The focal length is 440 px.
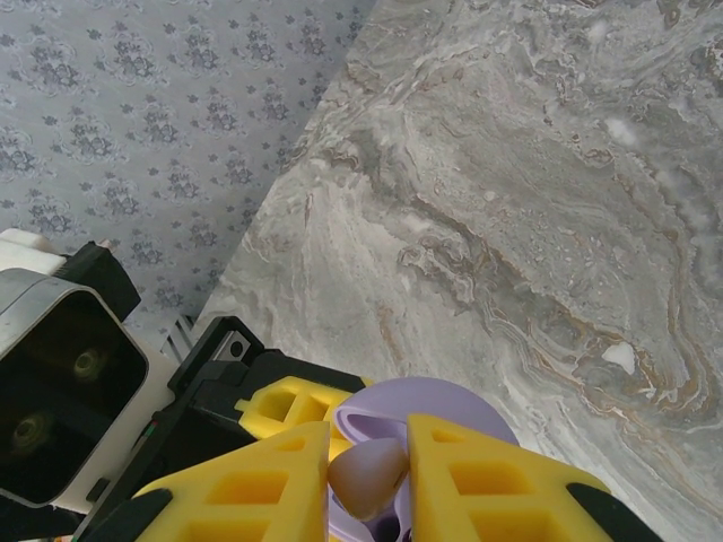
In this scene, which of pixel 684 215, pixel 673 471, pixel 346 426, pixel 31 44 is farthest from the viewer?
pixel 31 44

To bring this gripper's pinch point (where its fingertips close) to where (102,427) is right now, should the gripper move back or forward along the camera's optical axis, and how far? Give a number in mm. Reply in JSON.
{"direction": "forward", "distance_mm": 47}

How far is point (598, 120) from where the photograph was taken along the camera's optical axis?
0.363 meters

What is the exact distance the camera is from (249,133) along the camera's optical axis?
671 millimetres

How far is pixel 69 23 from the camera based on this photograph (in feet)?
1.631

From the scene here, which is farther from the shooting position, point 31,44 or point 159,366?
point 31,44

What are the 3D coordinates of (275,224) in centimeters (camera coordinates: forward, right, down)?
(63.0, -12.6, -6.6)

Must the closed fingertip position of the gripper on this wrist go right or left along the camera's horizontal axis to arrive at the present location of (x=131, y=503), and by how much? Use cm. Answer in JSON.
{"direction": "left", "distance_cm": 3.4}

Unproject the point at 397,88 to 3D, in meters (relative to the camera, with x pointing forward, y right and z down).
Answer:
(0.549, 0.042, -0.227)

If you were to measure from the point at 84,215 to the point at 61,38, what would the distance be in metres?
0.211

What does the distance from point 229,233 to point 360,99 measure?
0.301 meters

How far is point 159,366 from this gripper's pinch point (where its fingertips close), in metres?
0.105

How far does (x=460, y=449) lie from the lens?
0.243 feet

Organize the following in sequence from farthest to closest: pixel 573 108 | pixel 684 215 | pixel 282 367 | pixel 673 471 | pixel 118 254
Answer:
1. pixel 118 254
2. pixel 573 108
3. pixel 684 215
4. pixel 673 471
5. pixel 282 367

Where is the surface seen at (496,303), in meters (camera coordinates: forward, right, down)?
(0.371, 0.112, 0.028)

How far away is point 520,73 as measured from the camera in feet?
1.411

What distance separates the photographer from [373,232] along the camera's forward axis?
49.4 cm

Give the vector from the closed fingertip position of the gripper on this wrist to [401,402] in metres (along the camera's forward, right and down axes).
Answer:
(0.015, 0.008, -0.003)

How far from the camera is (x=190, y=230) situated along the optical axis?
26.72 inches

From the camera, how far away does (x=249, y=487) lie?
0.072 m

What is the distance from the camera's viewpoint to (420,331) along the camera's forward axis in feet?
1.350

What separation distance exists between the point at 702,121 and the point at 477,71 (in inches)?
8.82

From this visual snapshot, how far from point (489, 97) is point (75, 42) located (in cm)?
47.5

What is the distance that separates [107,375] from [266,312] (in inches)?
17.35

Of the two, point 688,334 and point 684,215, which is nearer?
point 688,334

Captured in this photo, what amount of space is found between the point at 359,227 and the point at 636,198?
278 millimetres

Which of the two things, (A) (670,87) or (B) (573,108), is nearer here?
(A) (670,87)
